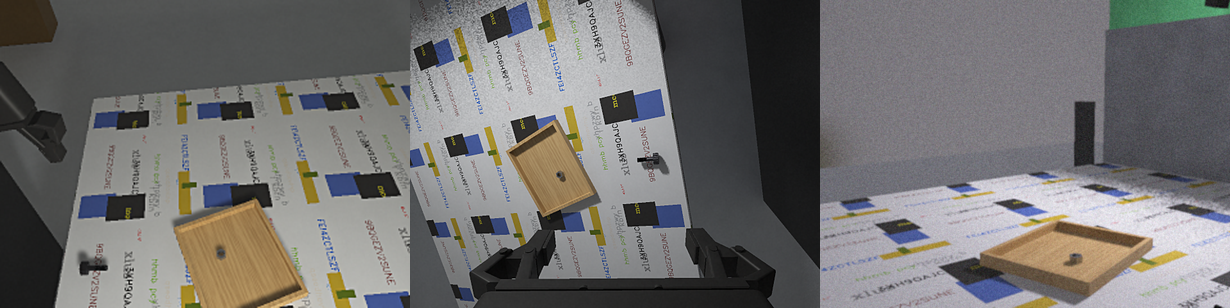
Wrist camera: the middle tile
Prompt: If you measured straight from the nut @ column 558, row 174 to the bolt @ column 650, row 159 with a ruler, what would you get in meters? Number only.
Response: 0.184

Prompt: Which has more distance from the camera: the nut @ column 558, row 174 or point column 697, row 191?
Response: point column 697, row 191

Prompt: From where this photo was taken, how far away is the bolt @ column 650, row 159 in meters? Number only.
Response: 0.362

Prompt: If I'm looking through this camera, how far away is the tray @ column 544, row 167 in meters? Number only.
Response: 0.438

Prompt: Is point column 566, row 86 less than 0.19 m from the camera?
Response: No

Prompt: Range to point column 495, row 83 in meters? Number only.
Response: 0.432

